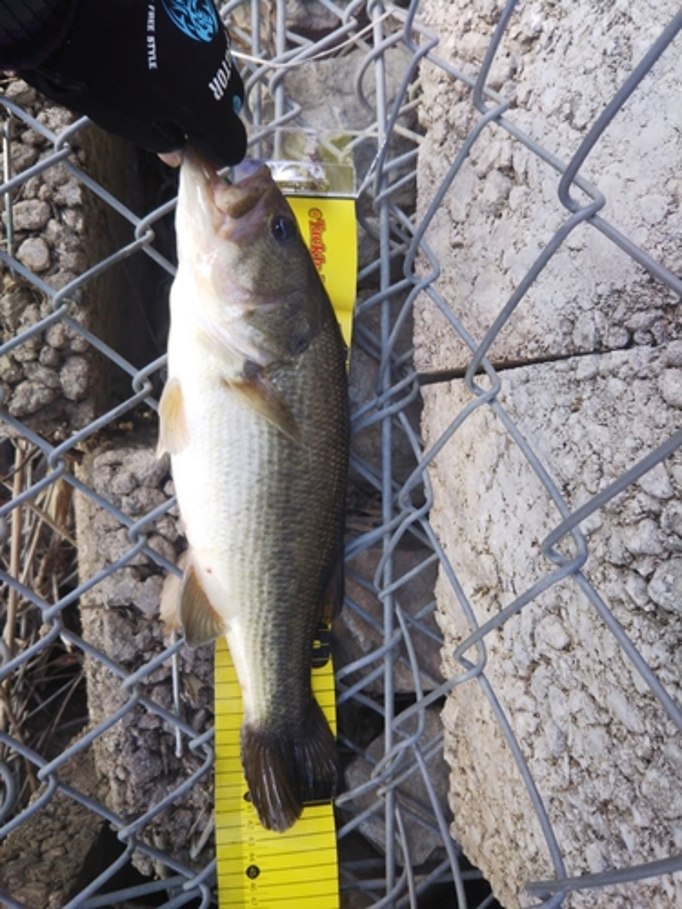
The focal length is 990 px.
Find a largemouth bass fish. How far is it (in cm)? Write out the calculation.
Pixel: (259, 469)
Edge pixels: (237, 186), (286, 824)
Apparent size = sqrt((286 - 237)**2 + (824 - 186)**2) = 640 px
Physical size ~ 30.6 cm
Distance = focal length * physical size / apparent size = 990 * 30.6 / 640 = 47.3 cm
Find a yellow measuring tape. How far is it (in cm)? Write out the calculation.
Pixel: (237, 819)
Edge pixels: (259, 906), (330, 202)
Apparent size = sqrt((330 - 259)**2 + (906 - 202)**2) = 708 px
Physical size ~ 35.8 cm
Distance = focal length * physical size / apparent size = 990 * 35.8 / 708 = 50.1 cm
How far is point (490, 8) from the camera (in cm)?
45.3
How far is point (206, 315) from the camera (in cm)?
46.7
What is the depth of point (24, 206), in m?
0.50
